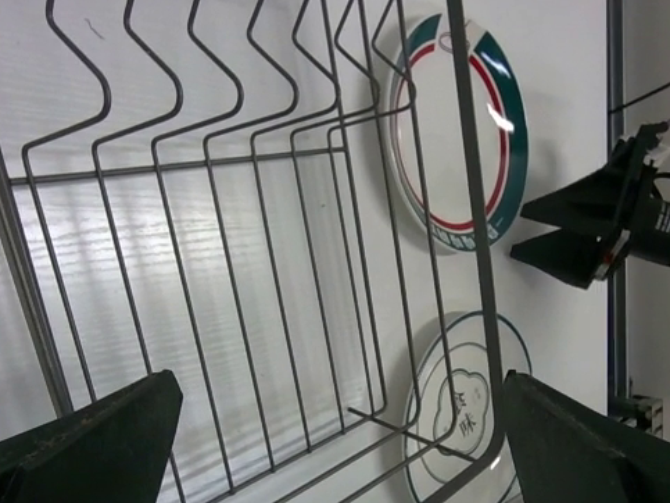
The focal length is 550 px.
How far apart are the fingertips and the rack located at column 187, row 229? 20.8 centimeters
